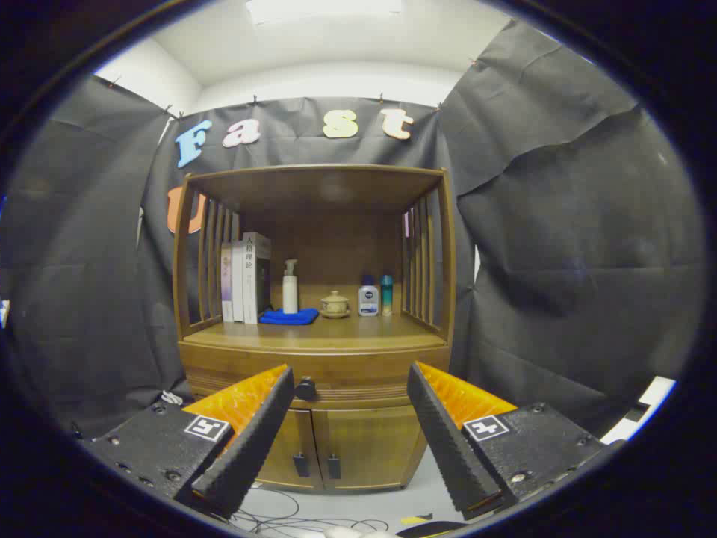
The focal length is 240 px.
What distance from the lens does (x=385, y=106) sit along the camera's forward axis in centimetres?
118.9

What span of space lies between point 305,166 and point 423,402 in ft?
1.520

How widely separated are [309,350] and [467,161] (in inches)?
45.26

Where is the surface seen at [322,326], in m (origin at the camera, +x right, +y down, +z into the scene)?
(-0.089, 0.164, 0.576)

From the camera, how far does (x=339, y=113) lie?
3.803 ft

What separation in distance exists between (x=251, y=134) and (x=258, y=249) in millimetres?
1027

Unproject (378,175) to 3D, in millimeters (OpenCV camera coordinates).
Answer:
(41, -219, 456)

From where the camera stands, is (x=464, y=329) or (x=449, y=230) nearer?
(x=449, y=230)

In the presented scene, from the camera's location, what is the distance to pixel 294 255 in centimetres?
74.2

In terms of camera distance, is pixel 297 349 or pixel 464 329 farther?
pixel 464 329

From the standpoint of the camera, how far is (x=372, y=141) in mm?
1146

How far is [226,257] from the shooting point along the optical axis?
57.2 centimetres

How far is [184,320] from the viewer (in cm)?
38.2

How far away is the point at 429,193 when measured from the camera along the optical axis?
1.745ft

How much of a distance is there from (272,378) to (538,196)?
2.940ft

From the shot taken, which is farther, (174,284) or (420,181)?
(420,181)

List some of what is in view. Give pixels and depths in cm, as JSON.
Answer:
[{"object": "small lidded pot", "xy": [334, 304], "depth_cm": 67.5}, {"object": "small dark knob", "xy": [305, 388], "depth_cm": 33.8}, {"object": "countertop stand books", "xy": [245, 278], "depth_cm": 57.4}, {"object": "blue cloth", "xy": [289, 317], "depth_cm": 59.5}, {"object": "white pump bottle", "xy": [290, 287], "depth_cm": 69.6}, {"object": "wooden cabinet", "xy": [317, 351], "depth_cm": 39.9}]

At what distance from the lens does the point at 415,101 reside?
1195 mm
